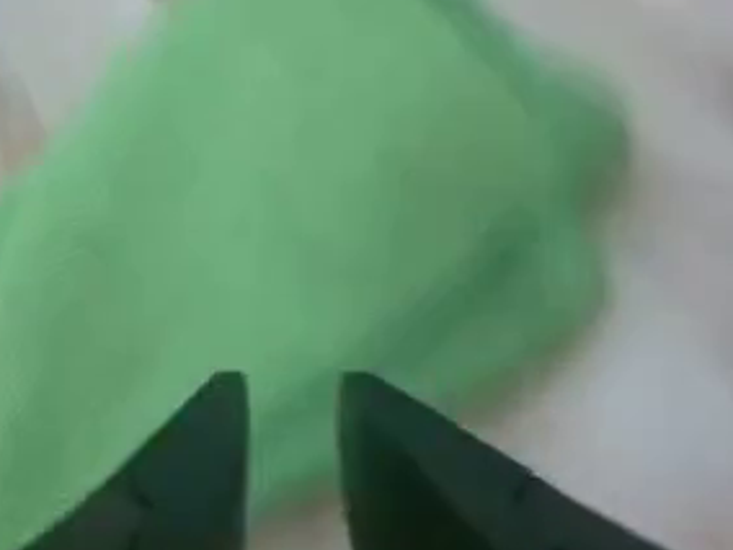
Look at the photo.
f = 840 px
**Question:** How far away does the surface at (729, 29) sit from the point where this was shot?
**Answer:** about 179 mm

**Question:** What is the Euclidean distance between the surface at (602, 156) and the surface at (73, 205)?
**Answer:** about 109 mm

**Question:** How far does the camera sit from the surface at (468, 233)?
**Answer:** about 158 mm

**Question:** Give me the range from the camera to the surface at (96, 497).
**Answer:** about 68 mm

